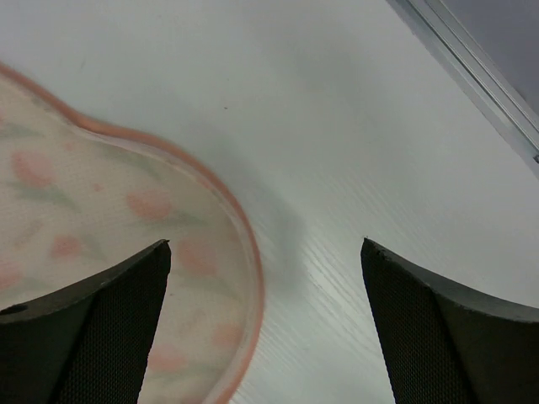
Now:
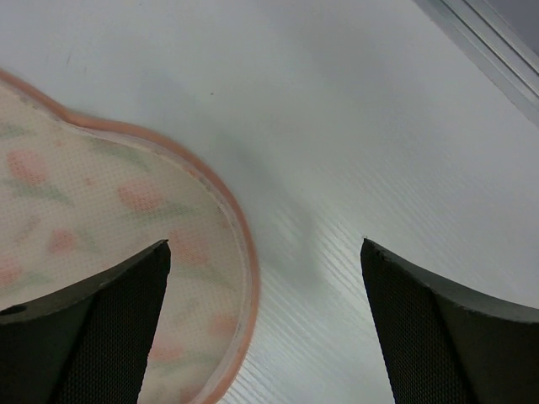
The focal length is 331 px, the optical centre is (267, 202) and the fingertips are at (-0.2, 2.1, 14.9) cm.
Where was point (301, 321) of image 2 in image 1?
[302, 333]
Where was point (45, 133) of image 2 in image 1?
[54, 136]
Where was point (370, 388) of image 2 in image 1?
[367, 399]
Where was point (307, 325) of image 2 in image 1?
[308, 337]
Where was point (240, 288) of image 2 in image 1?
[246, 300]
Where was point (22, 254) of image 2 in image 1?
[21, 259]
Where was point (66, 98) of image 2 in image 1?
[79, 103]
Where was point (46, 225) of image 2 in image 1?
[50, 230]
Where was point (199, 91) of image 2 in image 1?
[203, 103]
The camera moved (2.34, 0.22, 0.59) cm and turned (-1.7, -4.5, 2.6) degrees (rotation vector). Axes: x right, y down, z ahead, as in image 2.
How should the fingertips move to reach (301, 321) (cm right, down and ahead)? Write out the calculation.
In image 1: (302, 333)
Lens distortion: small
With the camera's turn undone = (302, 333) rotated by (1.7, 4.5, -2.6) degrees = (334, 321)
Parallax in x = 334 - 301 = 33 px
Pixels from centre = 334 - 267 = 67 px
Depth = (focal length * move right - pixels from centre * move ahead) / parallax = (331 * 2.34 - 67 * 0.59) / 33 = (774.54 - 39.53) / 33 = 735.01 / 33 = 22.3 cm
Right of the camera = (x - centre x) * depth / focal length = (301 - 267) * 22.3 / 331 = 2.3 cm
Down from the camera = (y - centre y) * depth / focal length = (321 - 202) * 22.3 / 331 = 8.0 cm
From the fingertips = (right, down, depth) - fingertips = (2.3, 8.0, 22.3) - (-0.2, 2.1, 14.9) = (2.5, 5.9, 7.4) cm
Between the fingers? no
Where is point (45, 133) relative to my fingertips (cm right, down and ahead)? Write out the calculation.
In image 1: (54, 136)
Lens distortion: small
With the camera's turn undone = (54, 136) rotated by (1.7, 4.5, -2.6) degrees = (85, 138)
Parallax in x = 85 - 45 = 40 px
Pixels from centre = 85 - 267 = -182 px
Depth = (focal length * move right - pixels from centre * move ahead) / parallax = (331 * 2.34 - (-182) * 0.59) / 40 = (774.54 - (-107.38)) / 40 = 881.92 / 40 = 22.0 cm
Right of the camera ≈ -15.0 cm
Down from the camera ≈ -4.7 cm
From the fingertips = (right, down, depth) - fingertips = (-15.0, -4.7, 22.0) - (-0.2, 2.1, 14.9) = (-14.8, -6.8, 7.1) cm
Between the fingers? no
